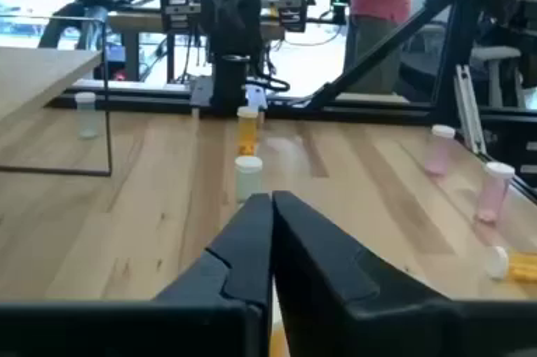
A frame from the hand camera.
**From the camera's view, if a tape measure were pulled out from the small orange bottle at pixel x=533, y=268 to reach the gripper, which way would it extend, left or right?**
left

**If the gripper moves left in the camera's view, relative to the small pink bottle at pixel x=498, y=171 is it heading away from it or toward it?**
away from it

